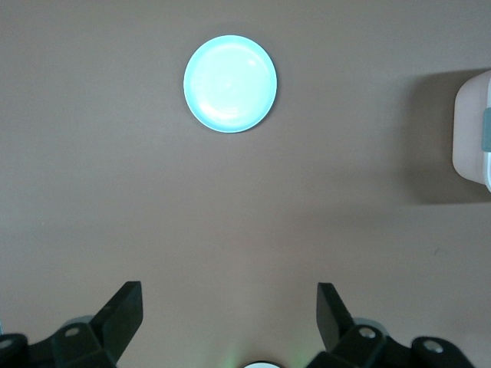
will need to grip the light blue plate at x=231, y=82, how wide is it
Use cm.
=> Probably around 18.4 cm.
